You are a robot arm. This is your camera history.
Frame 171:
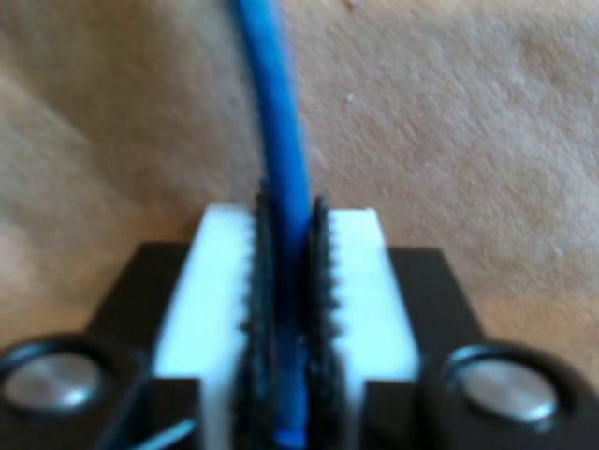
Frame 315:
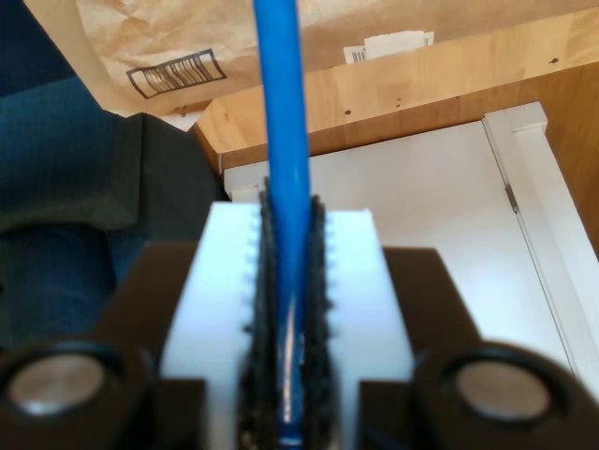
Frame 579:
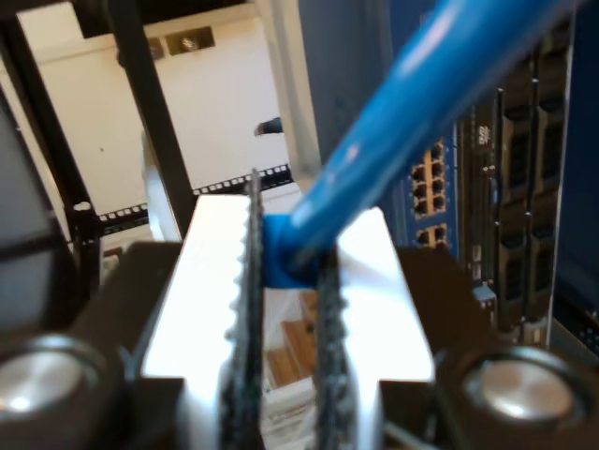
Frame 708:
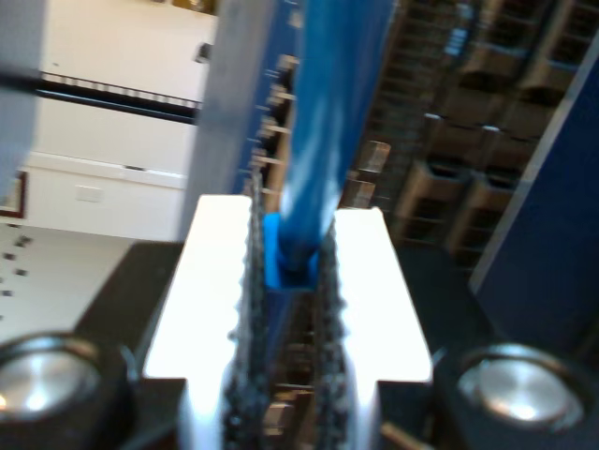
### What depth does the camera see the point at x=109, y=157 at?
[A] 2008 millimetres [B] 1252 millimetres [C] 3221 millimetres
C

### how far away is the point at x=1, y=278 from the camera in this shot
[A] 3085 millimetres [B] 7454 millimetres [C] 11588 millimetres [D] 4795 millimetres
A

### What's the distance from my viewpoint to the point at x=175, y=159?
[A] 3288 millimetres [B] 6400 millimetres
A

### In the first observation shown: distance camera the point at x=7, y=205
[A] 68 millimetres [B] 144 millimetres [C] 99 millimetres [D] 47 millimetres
C

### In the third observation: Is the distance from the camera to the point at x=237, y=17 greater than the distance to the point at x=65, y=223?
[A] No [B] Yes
B

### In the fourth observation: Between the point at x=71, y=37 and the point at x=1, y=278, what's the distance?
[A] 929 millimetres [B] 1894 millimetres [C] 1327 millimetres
C

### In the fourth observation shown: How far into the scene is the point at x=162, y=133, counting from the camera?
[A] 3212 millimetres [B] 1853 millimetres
A

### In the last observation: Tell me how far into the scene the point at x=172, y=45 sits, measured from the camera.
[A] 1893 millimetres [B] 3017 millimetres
B

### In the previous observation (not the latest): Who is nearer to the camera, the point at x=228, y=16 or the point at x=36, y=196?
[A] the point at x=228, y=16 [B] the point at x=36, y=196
B

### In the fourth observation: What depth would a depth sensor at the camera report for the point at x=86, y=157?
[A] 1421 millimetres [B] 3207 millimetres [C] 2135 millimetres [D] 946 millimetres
B

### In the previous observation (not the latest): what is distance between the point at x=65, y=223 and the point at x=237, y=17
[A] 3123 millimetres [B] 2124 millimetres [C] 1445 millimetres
B

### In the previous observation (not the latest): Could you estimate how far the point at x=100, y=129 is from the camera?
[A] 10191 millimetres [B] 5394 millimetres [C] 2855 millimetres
C

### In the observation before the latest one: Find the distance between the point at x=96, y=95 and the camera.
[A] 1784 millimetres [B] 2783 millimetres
B

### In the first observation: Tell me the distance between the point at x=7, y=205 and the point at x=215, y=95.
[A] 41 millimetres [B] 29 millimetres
A

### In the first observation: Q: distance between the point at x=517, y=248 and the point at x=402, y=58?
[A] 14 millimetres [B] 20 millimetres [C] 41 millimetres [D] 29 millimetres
C

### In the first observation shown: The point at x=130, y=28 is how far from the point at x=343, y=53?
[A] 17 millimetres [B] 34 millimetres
B

